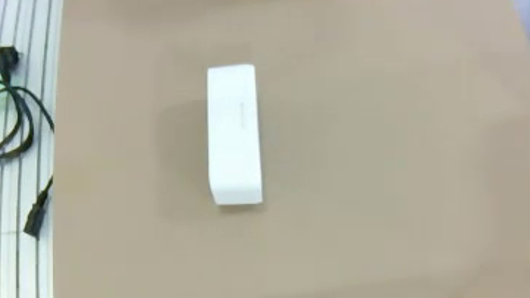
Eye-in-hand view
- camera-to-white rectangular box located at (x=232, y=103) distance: 52 cm
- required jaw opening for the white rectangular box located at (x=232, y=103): 5 cm
